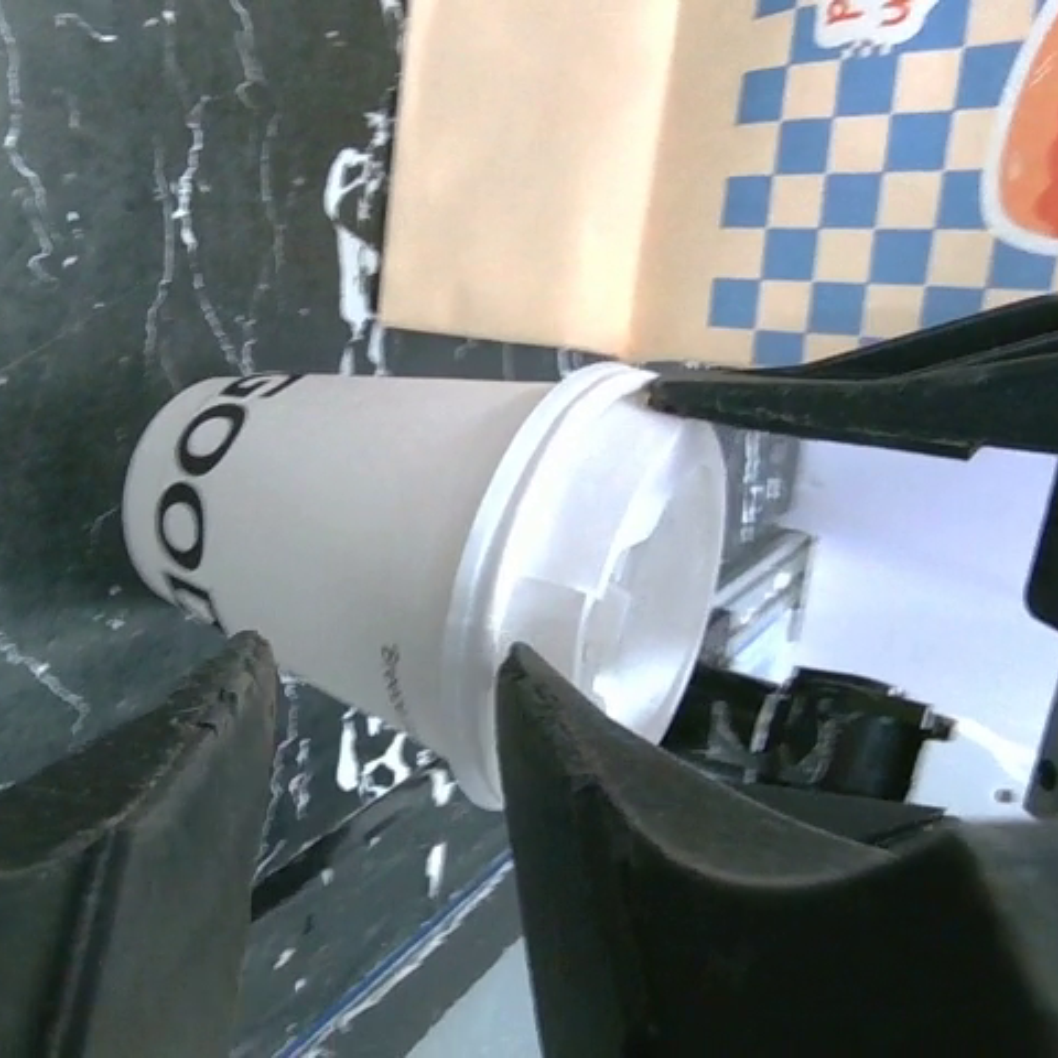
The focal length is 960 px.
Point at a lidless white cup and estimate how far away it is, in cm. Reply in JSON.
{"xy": [415, 523], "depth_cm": 16.3}
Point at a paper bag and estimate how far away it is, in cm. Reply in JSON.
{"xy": [726, 181], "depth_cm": 22.7}
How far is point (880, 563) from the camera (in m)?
0.754
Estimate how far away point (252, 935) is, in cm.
30.7
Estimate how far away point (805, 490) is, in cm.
77.1
